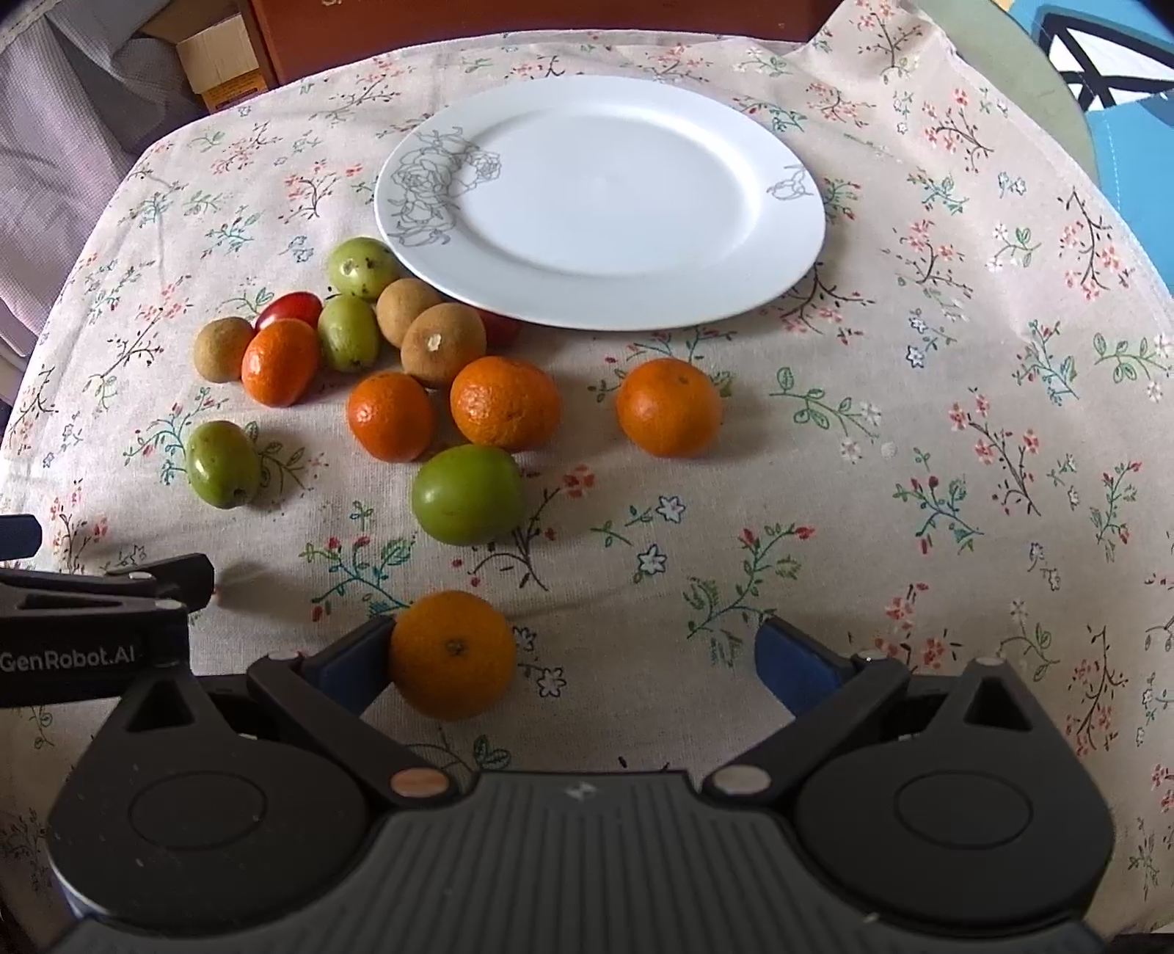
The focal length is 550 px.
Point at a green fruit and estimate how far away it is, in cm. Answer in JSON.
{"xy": [467, 494], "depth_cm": 14.7}
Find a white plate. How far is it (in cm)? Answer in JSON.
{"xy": [596, 203], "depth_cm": 22.0}
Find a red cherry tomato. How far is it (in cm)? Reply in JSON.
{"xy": [303, 306], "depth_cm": 18.7}
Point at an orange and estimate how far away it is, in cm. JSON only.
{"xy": [454, 657], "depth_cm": 11.6}
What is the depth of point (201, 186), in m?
0.253
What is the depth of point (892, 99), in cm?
25.7
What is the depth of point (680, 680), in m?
0.152
